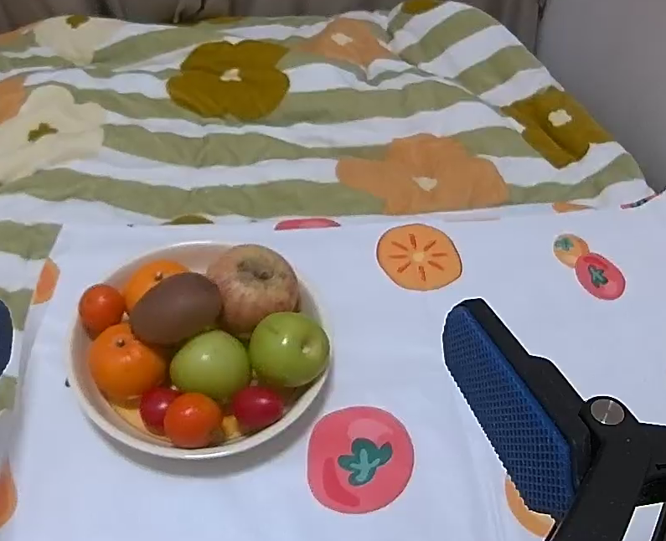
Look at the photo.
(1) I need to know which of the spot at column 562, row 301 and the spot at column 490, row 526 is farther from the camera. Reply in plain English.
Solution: Between the spot at column 490, row 526 and the spot at column 562, row 301, the one that lies farther from the camera is the spot at column 562, row 301.
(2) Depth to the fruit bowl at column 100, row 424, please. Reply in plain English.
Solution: The camera sees the fruit bowl at column 100, row 424 at a depth of 31.3 centimetres.
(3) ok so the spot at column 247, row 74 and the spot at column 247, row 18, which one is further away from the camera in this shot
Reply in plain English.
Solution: When the spot at column 247, row 74 and the spot at column 247, row 18 are compared by camera distance, the farther is the spot at column 247, row 18.
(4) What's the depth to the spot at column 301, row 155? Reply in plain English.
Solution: The image puts the spot at column 301, row 155 at a depth of 87.1 centimetres.
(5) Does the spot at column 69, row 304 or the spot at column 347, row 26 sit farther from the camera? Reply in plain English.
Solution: Of the pair the spot at column 69, row 304 and the spot at column 347, row 26, the one farther out is the spot at column 347, row 26.
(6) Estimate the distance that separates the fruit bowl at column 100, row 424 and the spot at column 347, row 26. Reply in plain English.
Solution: In the real scene, the fruit bowl at column 100, row 424 and the spot at column 347, row 26 are separated by 115.4 centimetres, point to point.
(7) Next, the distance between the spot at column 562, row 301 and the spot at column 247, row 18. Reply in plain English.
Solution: The direct distance between the spot at column 562, row 301 and the spot at column 247, row 18 works out to 116.6 centimetres.
